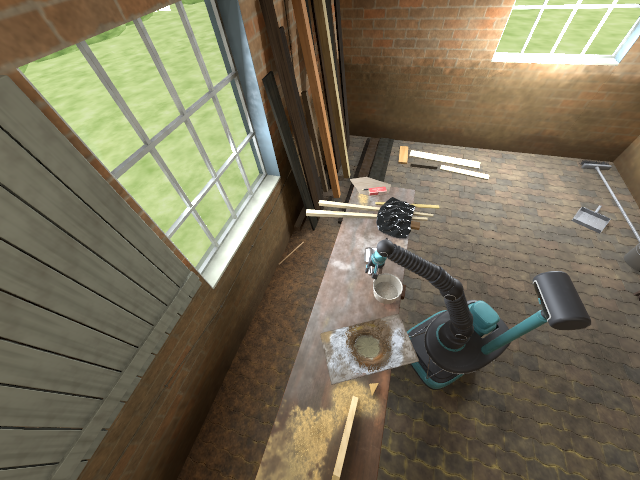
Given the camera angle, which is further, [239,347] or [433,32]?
[433,32]

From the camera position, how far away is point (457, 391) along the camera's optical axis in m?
1.80

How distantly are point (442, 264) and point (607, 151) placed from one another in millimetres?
2658

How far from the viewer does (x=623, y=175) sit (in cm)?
291.5

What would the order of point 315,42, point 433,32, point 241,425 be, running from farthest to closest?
1. point 433,32
2. point 315,42
3. point 241,425

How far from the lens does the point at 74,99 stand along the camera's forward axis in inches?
216.86

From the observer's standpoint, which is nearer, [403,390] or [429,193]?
[403,390]

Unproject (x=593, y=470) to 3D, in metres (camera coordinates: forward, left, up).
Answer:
(1.515, -1.622, -1.367)

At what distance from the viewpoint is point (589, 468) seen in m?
1.52

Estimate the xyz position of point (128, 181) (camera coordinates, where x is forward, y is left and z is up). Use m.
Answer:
(3.603, 2.701, 0.825)

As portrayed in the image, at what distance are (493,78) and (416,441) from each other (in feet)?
11.60

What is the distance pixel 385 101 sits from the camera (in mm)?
3334

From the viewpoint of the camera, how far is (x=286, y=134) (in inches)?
77.95

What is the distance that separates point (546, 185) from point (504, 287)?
160.2cm

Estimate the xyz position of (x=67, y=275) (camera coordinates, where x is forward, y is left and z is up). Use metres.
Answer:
(0.809, 0.799, -0.112)

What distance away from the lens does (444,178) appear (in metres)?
3.13

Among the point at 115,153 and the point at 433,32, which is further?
the point at 115,153

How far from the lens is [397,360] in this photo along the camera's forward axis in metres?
1.22

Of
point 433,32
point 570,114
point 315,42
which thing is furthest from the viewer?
point 570,114

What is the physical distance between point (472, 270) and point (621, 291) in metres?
1.15

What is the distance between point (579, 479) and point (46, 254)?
109.92 inches

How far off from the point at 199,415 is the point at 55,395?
1.11 meters

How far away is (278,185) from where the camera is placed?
220.1 centimetres
